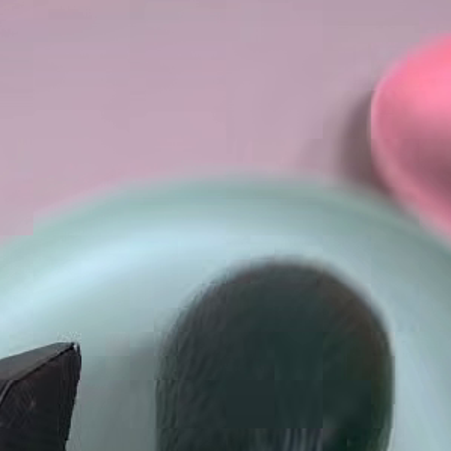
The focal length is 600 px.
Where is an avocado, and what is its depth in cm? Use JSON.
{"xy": [273, 418], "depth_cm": 11.6}
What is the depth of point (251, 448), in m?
0.112
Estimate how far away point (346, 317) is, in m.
0.138
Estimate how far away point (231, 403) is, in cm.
12.0
